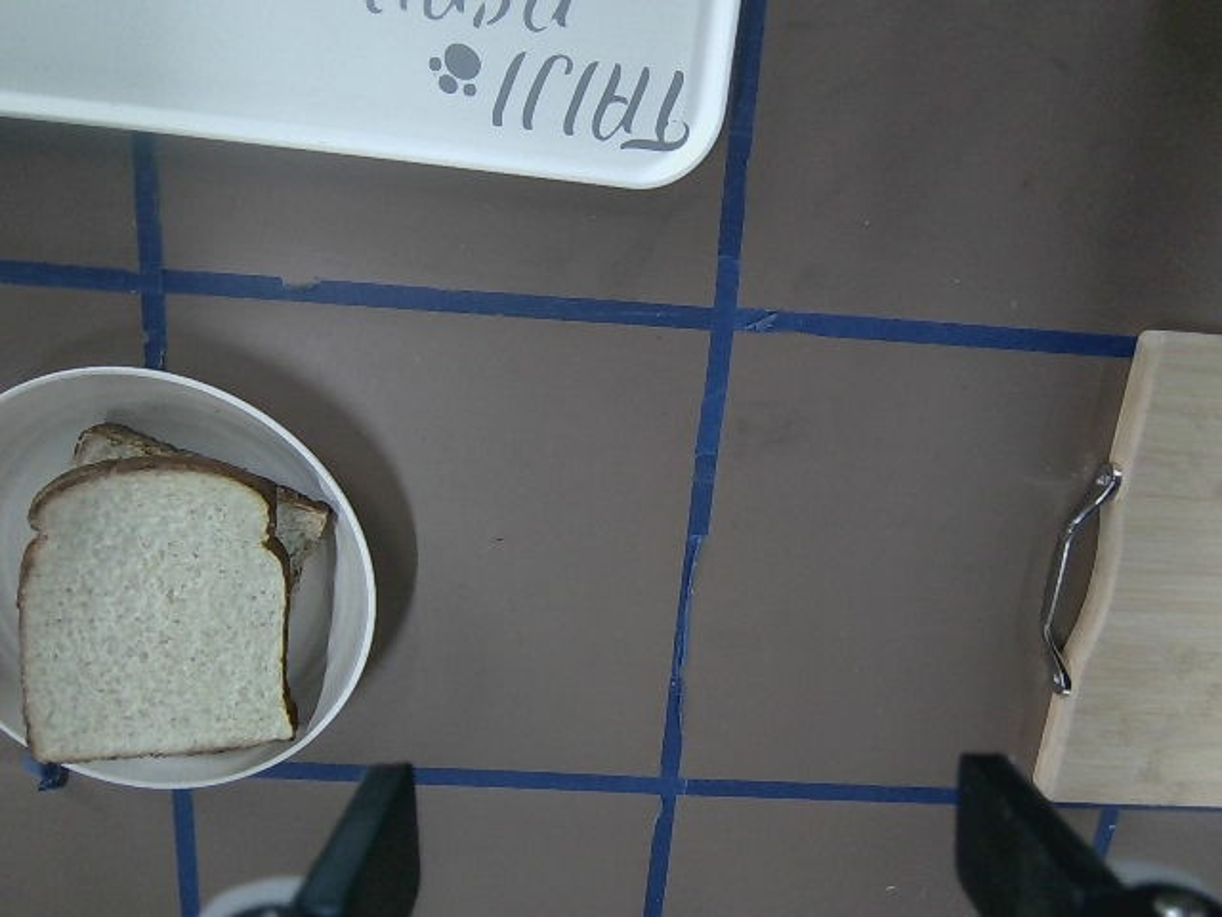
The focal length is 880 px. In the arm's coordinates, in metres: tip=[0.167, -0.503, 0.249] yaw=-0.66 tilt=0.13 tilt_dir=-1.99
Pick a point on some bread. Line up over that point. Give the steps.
Bread: pixel (155, 564)
Where the gripper would land: (624, 467)
Gap right in the image: about -0.195 m
Gap up in the image: about -0.026 m
Image right, in the arm's axes = (cos(yaw), sin(yaw)) = (cos(-0.66), sin(-0.66)) = (0.790, -0.613)
Image up, in the arm's axes = (-sin(yaw), cos(yaw)) = (0.613, 0.790)
Move = gap right * image right + gap up * image up = -0.195 * (0.790, -0.613) + (-0.026) * (0.613, 0.790) = (-0.170, 0.099) m
Goal = tip + move = (0.167, -0.503) + (-0.170, 0.099) = (-0.003, -0.404) m
Distance to move = sqrt((-0.170)^2 + 0.099^2) = 0.197 m
Lined up before the move (within 0.02 m)? 0.197 >= 0.02, so no
